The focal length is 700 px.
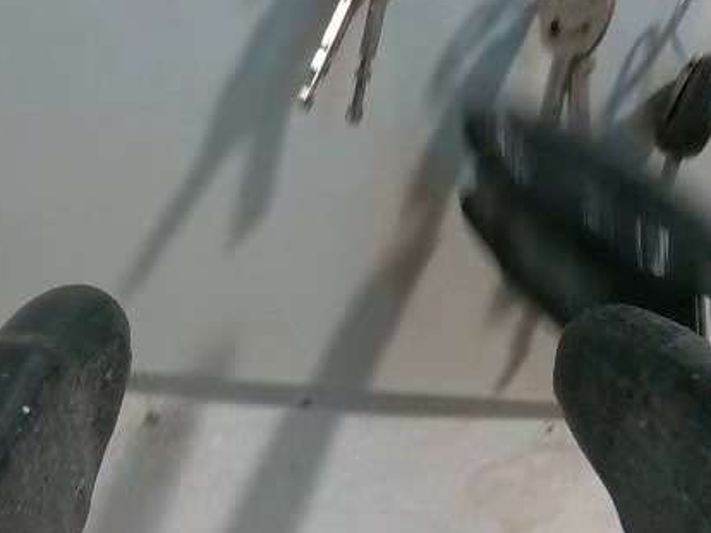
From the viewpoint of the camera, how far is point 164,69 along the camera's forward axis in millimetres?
174

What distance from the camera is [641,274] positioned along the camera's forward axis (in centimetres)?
16.2

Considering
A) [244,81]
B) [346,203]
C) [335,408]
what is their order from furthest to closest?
[335,408] → [346,203] → [244,81]

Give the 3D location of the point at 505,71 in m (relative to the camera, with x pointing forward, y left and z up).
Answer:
(0.218, -0.045, 0.060)

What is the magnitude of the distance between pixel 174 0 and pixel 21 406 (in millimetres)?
132

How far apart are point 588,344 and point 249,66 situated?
0.121 m

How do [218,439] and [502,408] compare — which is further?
[502,408]

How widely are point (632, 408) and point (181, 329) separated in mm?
146

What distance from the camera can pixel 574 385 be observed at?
10.2 cm

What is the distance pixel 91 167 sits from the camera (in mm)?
176

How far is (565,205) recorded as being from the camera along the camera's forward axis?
173 millimetres

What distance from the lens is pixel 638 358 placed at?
0.088 metres

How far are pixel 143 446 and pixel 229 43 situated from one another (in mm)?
126

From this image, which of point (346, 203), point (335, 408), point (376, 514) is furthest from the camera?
point (376, 514)

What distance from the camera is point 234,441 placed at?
233mm

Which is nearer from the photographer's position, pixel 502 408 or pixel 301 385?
pixel 301 385

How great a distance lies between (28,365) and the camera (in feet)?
0.228

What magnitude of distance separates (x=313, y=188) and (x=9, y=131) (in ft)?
0.274

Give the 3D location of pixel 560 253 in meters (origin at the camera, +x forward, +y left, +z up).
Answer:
(0.179, -0.051, 0.003)

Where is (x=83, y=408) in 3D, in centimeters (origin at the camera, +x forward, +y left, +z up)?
(8.1, 3.2, -1.7)

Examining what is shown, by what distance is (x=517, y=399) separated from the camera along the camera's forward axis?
0.283 m

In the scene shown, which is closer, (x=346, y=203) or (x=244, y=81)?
(x=244, y=81)

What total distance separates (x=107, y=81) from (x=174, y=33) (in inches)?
0.81
